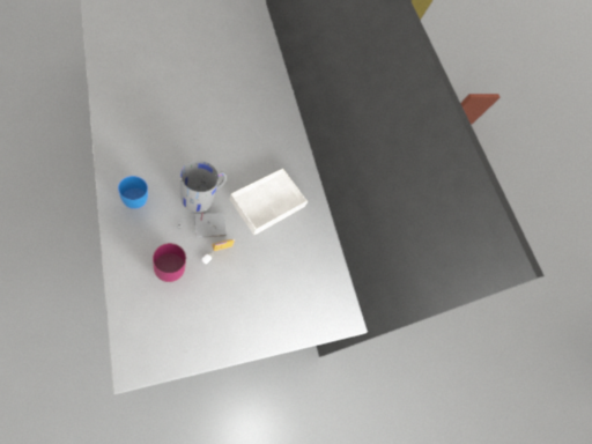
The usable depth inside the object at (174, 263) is 7.5 centimeters.
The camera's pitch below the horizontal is 60 degrees.
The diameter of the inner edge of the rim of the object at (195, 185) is 9.7 centimeters.
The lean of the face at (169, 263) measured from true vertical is 90 degrees.
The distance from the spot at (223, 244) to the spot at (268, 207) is 20.2 centimeters.
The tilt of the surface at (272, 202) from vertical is 90 degrees.
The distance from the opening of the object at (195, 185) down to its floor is 12.4 centimeters.
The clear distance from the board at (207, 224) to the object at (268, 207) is 4.3 centimeters.
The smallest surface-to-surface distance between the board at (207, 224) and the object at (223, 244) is 1.2 centimeters.
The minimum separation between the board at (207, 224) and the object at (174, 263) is 7.1 centimeters.
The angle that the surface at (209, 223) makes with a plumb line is 86 degrees.
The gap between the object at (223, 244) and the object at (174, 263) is 8.6 centimeters.
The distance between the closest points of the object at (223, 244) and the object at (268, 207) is 6.9 centimeters.
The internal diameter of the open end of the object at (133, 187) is 7.2 centimeters.
